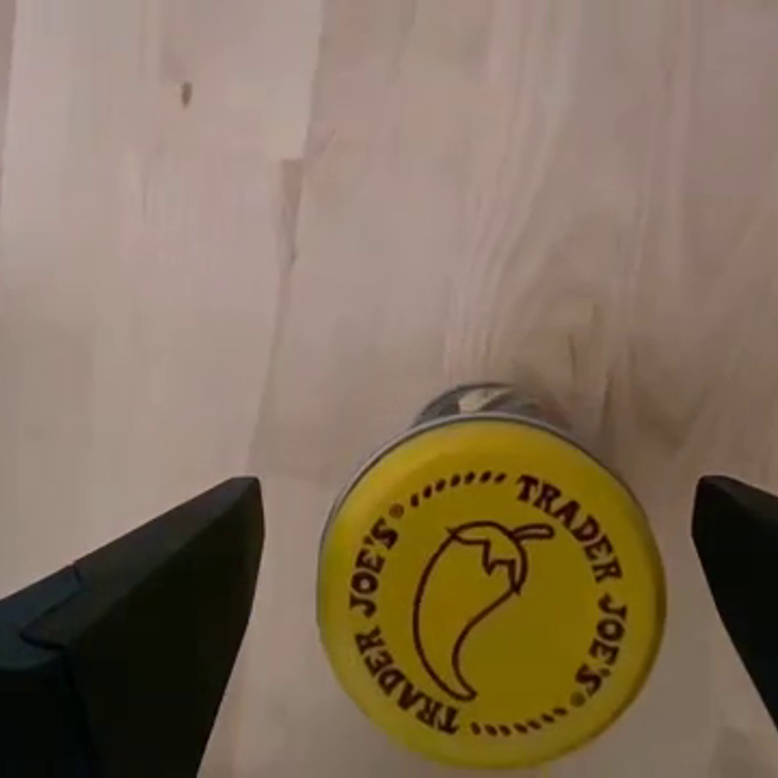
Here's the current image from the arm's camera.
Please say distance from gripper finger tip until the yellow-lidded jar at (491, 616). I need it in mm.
about 22 mm
